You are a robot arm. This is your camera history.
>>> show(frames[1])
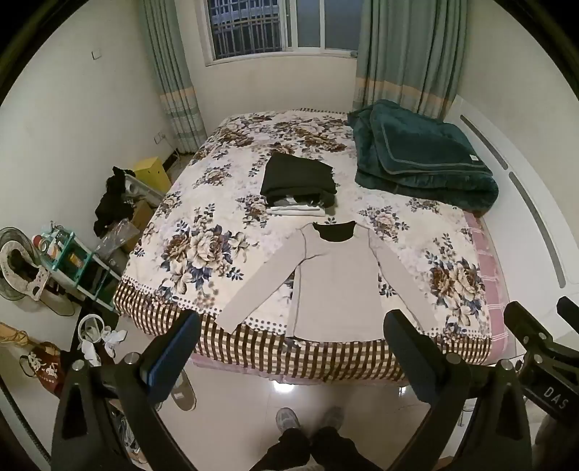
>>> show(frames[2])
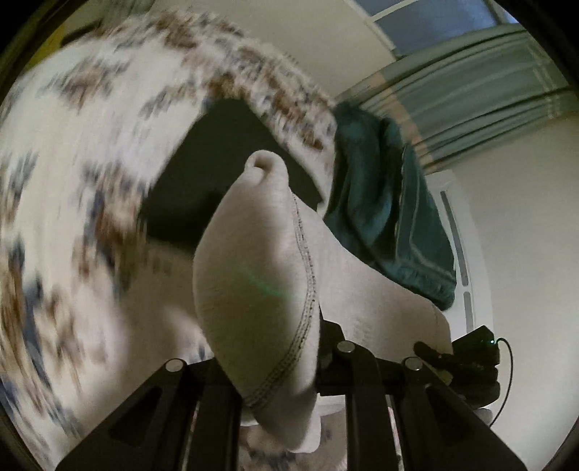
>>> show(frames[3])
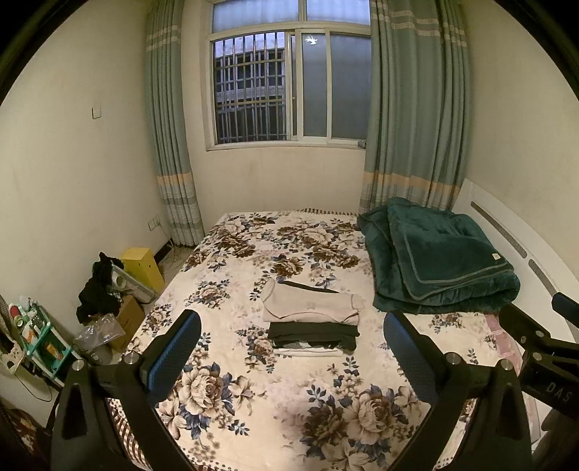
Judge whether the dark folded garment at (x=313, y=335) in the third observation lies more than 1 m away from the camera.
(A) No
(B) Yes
(A)
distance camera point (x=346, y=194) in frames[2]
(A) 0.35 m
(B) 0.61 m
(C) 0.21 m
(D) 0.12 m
(B)
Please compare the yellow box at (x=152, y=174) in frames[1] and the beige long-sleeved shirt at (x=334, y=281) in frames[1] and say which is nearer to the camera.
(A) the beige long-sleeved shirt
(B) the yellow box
(A)
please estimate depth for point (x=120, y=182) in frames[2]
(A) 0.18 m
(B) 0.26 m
(B)
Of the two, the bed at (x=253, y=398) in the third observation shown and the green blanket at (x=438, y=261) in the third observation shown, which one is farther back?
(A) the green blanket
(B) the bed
(A)
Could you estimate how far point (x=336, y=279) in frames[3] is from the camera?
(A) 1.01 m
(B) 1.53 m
(A)
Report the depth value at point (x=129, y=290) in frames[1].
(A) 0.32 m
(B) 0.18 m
(A)
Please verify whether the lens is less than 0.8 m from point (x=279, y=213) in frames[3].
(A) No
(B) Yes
(A)
